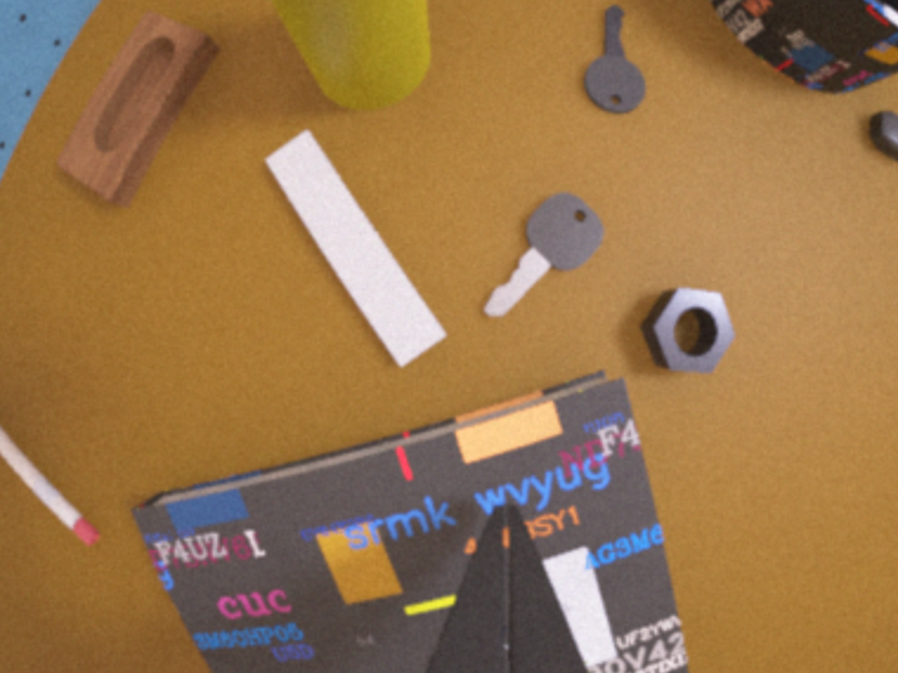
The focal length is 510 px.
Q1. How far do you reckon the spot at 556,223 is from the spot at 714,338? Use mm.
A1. 64 mm.

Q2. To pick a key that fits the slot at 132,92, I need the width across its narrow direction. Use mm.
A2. 18 mm.

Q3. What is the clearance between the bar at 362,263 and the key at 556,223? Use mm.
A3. 14 mm.

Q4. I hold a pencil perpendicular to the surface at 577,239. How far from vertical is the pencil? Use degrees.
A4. 0°.

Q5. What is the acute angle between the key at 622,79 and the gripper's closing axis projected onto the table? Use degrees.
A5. 87°.

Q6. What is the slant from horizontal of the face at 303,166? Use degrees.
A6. 0°.

